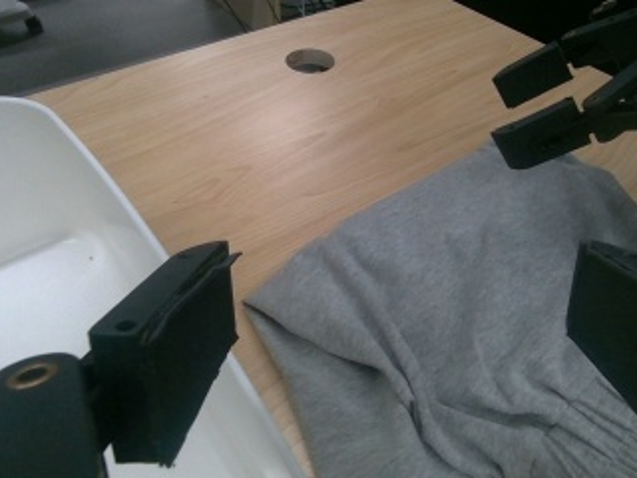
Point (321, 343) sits 219 millimeters from the camera.
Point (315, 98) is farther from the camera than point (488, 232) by 154 millimeters.
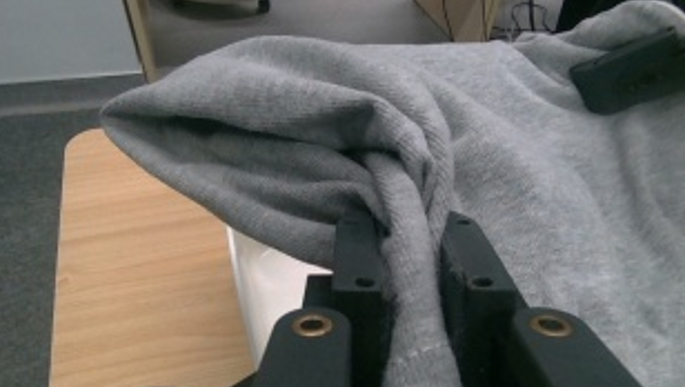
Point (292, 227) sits 124 millimeters from the camera.
